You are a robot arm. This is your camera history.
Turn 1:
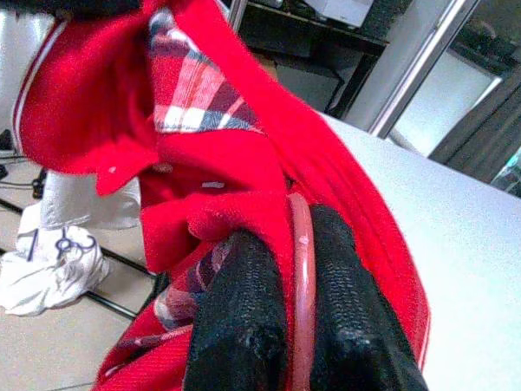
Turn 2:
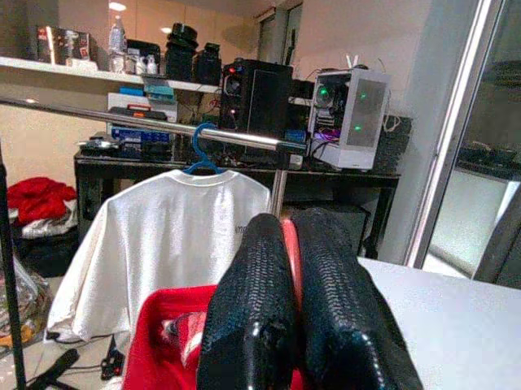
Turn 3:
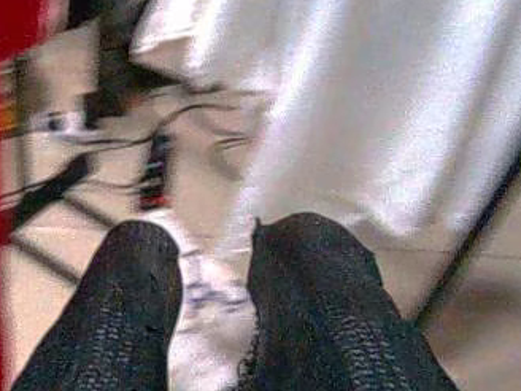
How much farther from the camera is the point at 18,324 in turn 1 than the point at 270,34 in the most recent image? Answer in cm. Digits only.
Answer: 26.9
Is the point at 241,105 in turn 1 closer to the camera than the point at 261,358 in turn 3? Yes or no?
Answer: no
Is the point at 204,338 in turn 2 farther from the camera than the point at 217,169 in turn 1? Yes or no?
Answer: no
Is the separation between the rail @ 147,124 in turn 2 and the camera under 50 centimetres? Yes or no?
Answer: no
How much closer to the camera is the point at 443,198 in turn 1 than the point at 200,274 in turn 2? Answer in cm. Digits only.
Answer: 14.3
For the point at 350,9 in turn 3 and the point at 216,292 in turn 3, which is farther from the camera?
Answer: point at 216,292 in turn 3
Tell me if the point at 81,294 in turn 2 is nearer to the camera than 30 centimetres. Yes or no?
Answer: no
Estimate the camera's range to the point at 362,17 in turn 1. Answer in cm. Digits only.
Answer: 132.7
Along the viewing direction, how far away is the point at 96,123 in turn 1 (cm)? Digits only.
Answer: 18.7
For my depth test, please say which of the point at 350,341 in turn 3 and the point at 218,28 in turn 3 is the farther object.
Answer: point at 218,28 in turn 3
